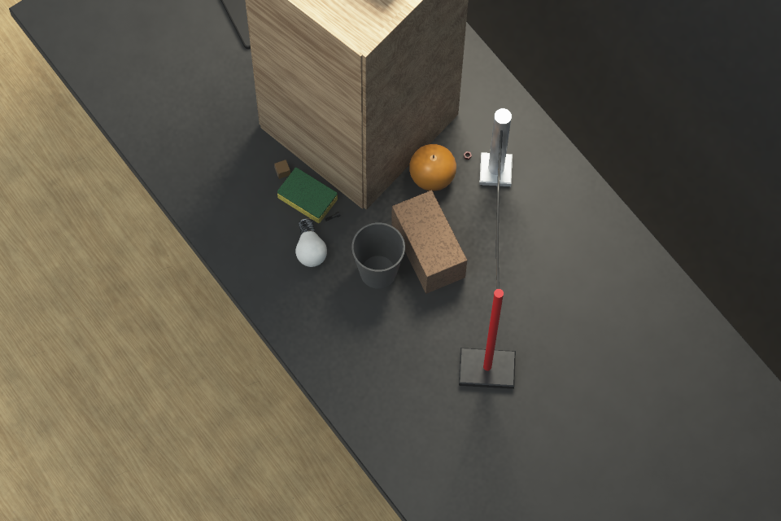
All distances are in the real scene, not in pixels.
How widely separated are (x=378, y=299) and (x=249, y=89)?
1.573ft

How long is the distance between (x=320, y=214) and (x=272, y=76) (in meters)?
0.285

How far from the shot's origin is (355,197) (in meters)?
3.561

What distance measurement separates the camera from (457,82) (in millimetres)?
3526

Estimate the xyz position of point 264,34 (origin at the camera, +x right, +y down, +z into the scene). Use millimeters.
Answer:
(-206, -370, 3280)

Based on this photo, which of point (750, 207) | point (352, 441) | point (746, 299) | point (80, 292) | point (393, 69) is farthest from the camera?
point (80, 292)

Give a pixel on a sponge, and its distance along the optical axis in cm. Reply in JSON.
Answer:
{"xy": [307, 194], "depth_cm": 355.9}

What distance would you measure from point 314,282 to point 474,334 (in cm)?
29.7

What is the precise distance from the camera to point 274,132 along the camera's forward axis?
11.829 ft

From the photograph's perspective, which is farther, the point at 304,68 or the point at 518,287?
the point at 518,287

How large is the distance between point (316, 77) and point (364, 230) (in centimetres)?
32.2

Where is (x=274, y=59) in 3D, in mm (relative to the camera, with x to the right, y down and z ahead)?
(-193, -335, 3331)

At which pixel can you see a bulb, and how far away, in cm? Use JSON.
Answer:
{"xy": [310, 245], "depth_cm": 349.0}

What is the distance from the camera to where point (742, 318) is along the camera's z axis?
4019 mm

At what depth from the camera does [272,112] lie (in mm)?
3534

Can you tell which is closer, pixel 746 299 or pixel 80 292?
pixel 746 299

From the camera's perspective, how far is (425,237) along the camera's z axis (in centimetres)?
347.3

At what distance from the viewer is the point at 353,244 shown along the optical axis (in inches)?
135.09

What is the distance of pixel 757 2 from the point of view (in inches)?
126.27
